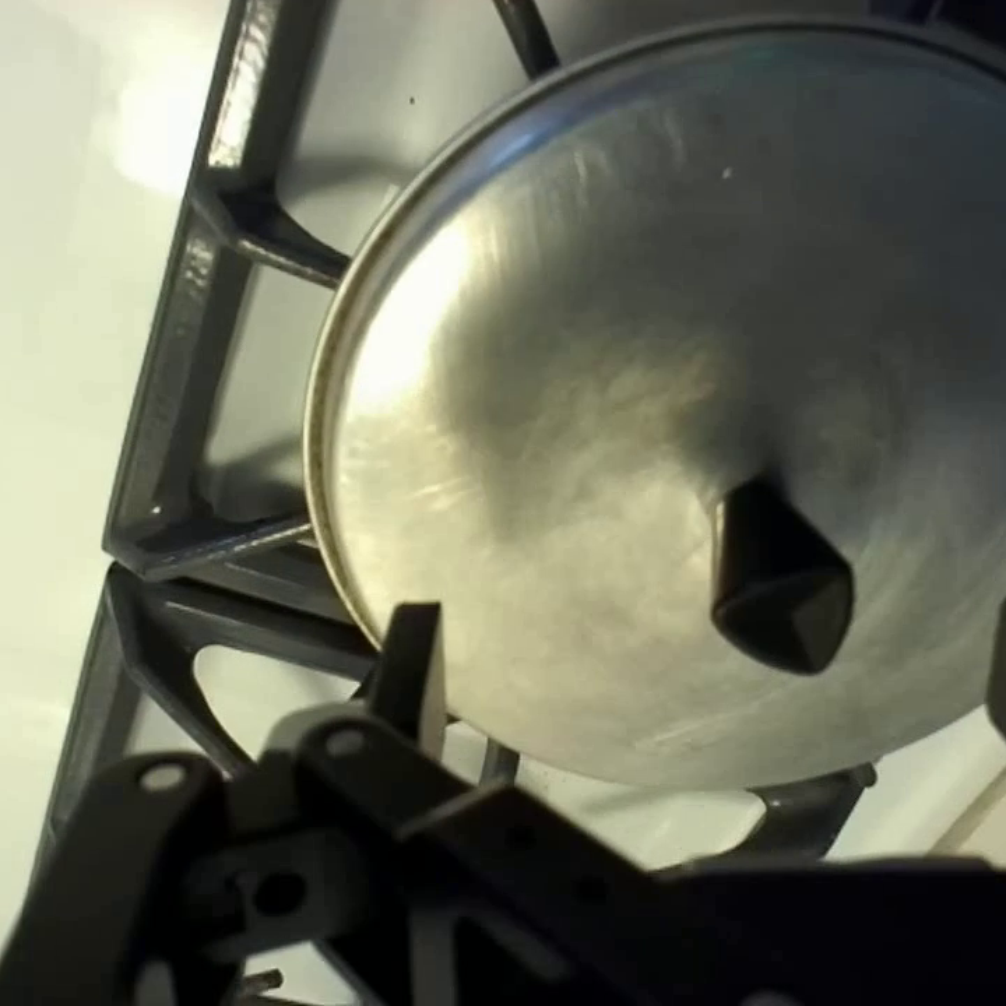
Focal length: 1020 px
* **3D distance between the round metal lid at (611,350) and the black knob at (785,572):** 47 mm
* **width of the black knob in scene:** 28 mm
